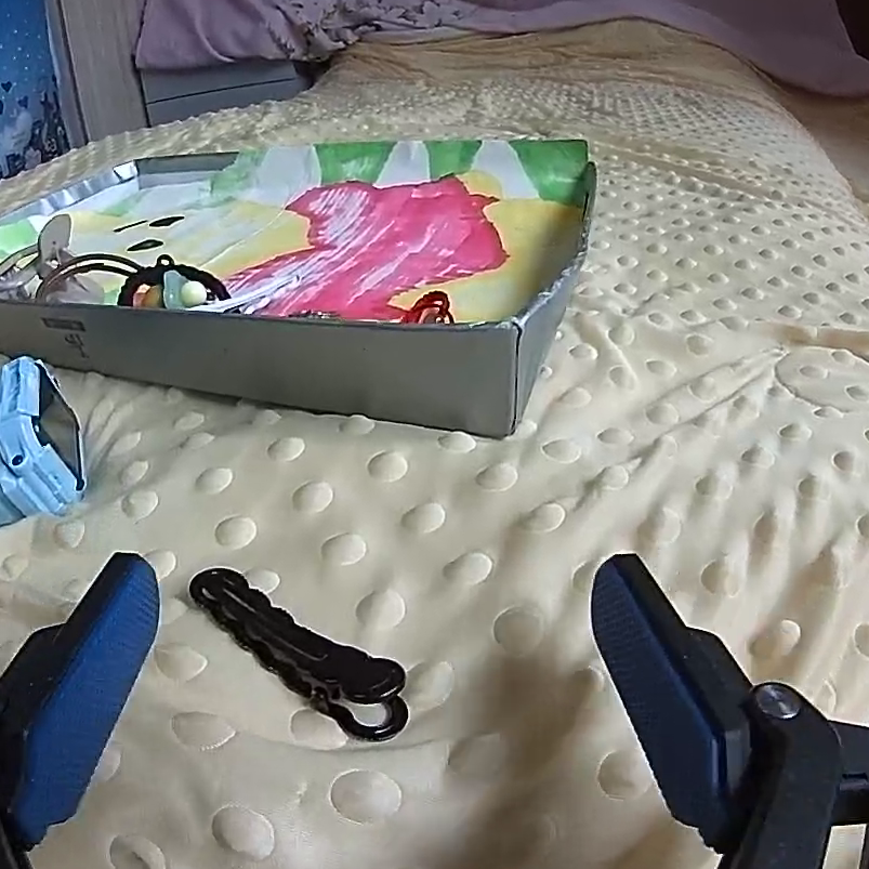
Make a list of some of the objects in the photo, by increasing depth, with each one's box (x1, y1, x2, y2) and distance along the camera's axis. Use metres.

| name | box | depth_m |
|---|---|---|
| black keychain strap | [189, 568, 408, 741] | 0.118 |
| red cord | [401, 290, 455, 325] | 0.258 |

